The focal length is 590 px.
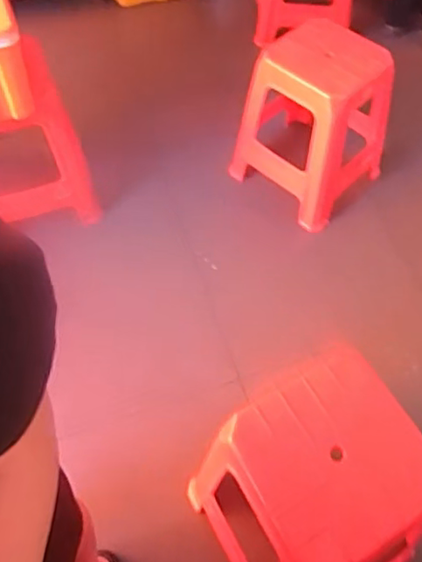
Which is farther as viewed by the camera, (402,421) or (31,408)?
(402,421)

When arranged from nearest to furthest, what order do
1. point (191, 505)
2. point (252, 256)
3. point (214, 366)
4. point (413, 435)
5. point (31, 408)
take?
point (31, 408) → point (413, 435) → point (191, 505) → point (214, 366) → point (252, 256)

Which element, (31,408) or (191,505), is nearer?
(31,408)

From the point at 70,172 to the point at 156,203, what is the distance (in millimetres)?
267

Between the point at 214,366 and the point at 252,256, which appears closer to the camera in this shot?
the point at 214,366

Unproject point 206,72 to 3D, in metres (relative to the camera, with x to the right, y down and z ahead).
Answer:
(-0.020, -0.909, 2.488)

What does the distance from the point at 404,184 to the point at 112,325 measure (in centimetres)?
100.1

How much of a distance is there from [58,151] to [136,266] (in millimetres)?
385

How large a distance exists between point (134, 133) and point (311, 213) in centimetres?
100.0

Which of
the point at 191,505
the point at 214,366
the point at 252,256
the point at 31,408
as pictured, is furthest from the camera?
the point at 252,256

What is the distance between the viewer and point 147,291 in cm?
161.9

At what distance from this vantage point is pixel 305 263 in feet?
5.635

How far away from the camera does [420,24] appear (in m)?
2.273

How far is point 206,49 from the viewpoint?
2470 millimetres

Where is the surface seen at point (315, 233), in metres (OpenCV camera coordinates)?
(0.322, -0.148, 1.790)

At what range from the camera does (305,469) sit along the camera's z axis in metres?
0.966

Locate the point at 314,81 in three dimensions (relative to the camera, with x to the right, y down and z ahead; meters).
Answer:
(0.281, -0.539, 1.532)

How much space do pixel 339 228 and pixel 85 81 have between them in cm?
125.6

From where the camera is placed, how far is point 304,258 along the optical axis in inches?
67.99

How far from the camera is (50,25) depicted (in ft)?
7.551

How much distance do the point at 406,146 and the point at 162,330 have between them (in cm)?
100.1

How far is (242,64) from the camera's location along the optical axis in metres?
2.509

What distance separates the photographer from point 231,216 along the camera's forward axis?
1794 millimetres
